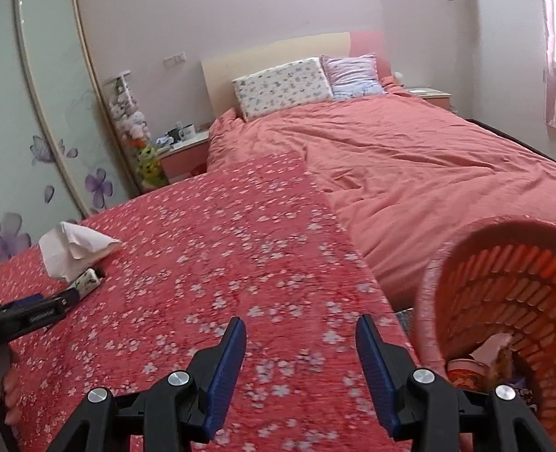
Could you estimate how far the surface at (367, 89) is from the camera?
73.4 inches
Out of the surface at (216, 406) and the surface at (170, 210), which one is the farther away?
the surface at (170, 210)
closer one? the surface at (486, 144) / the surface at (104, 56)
the surface at (486, 144)
